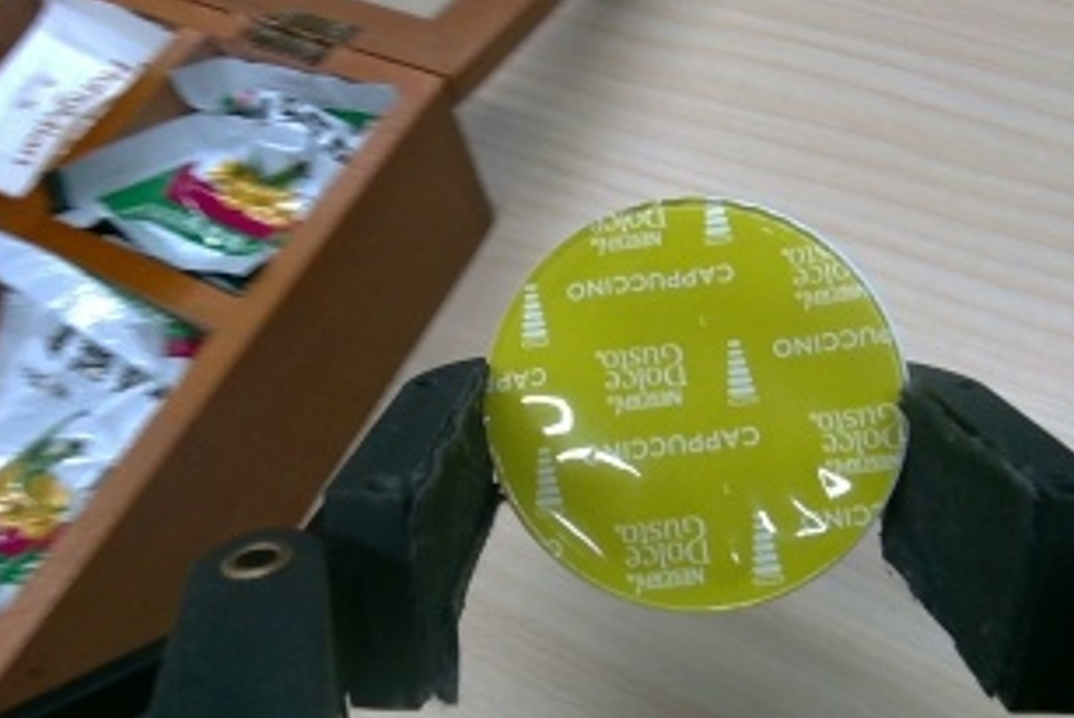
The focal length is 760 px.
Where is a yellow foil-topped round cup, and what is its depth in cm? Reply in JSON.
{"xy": [697, 425], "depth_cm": 8.9}
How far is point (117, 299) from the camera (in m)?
0.148
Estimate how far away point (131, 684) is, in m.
0.062
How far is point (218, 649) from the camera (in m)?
0.054
